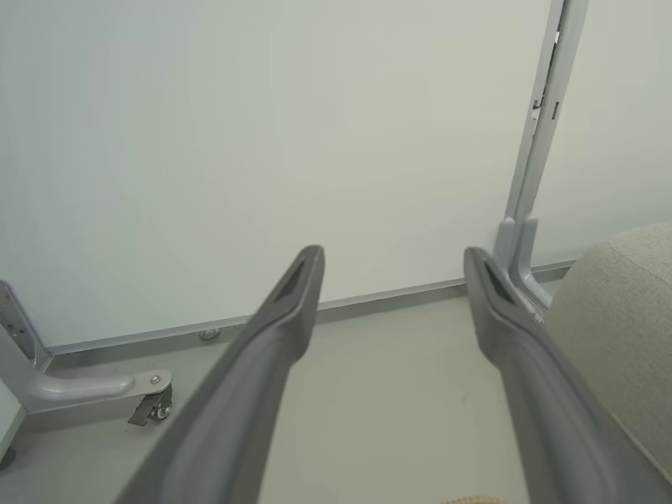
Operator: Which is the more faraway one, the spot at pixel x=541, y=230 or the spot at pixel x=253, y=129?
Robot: the spot at pixel x=541, y=230
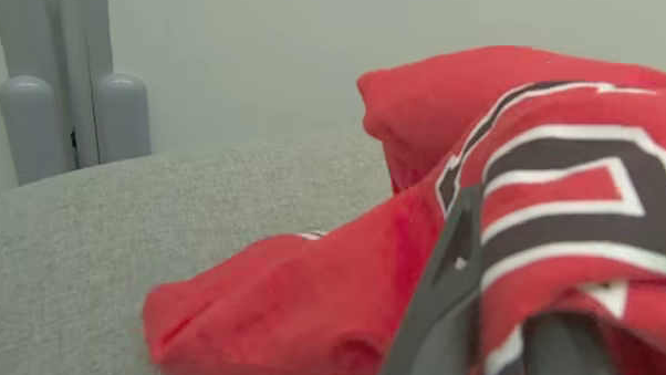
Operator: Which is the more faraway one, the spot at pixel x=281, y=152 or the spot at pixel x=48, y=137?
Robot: the spot at pixel x=48, y=137
